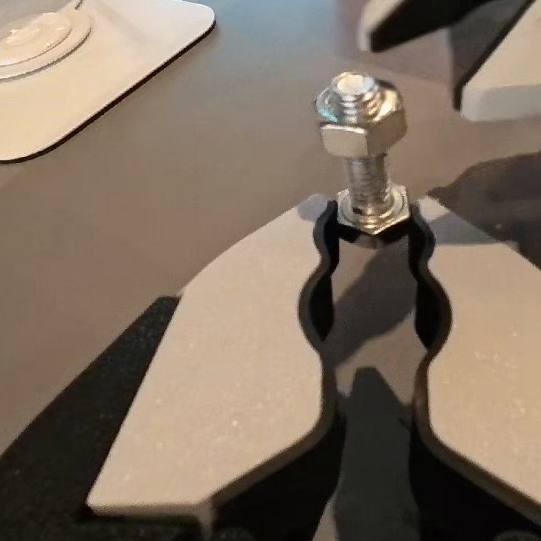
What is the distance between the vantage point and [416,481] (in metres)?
0.08

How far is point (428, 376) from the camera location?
0.256ft

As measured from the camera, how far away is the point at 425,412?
0.07 meters

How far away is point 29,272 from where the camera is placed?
0.867 feet

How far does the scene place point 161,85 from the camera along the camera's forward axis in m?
0.34
